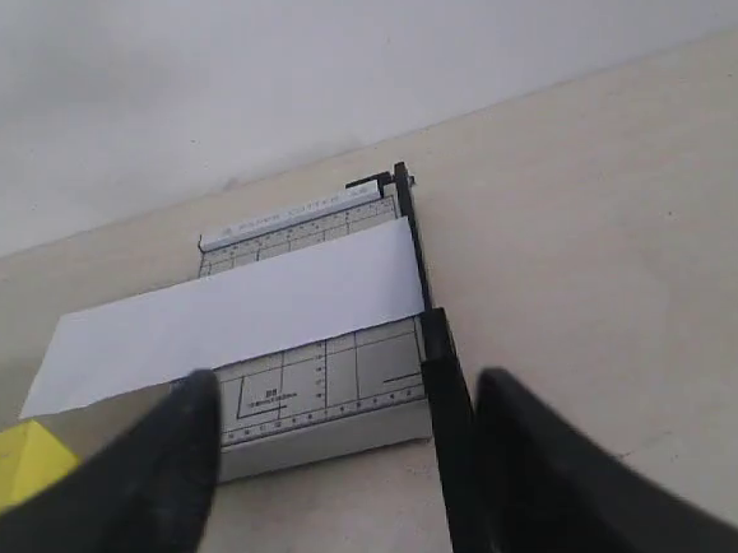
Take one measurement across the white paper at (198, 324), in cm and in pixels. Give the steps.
Real size ≈ 30.4 cm
Opposite edges: (40, 368), (416, 264)
Size in the image = √((416 − 40)² + (368 − 264)²) = 390 px
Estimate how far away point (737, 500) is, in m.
0.299
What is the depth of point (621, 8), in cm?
59.2
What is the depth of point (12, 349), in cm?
59.7
